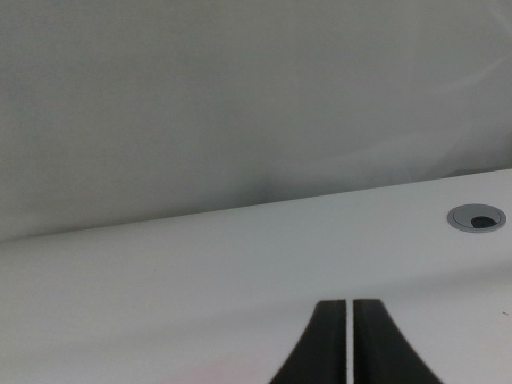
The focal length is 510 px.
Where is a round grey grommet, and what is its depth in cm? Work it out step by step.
Location: (472, 217)
Opposite edges: (447, 218), (505, 218)
Apparent size = 505 − 447 = 58 px
True size ≈ 5.6 cm
Distance = focal length × true size / apparent size = 510 × 5.6 / 58 = 49.2 cm
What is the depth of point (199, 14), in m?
0.50
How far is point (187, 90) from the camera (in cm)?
53.3
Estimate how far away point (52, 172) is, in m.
0.54
